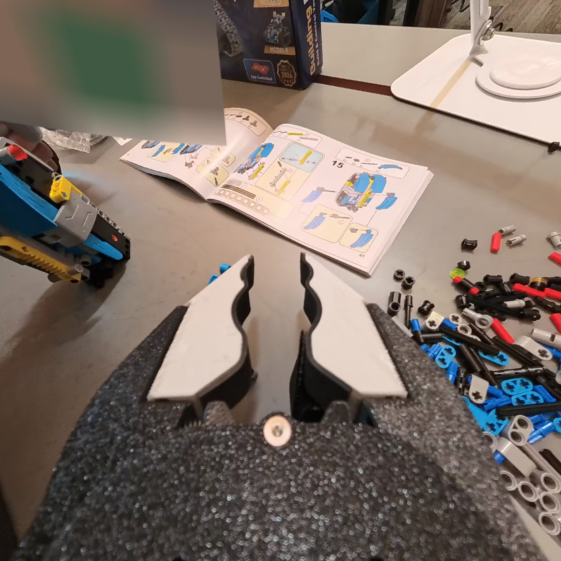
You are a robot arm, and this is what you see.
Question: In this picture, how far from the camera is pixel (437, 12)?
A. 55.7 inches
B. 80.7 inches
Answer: A

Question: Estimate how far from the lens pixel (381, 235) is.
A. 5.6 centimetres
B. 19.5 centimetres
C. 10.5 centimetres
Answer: B

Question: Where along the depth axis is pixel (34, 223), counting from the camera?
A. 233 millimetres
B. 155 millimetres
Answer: B

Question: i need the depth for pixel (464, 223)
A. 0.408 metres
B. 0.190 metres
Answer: B

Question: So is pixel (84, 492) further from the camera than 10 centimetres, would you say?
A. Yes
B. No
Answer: B

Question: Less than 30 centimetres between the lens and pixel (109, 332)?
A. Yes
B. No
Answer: A

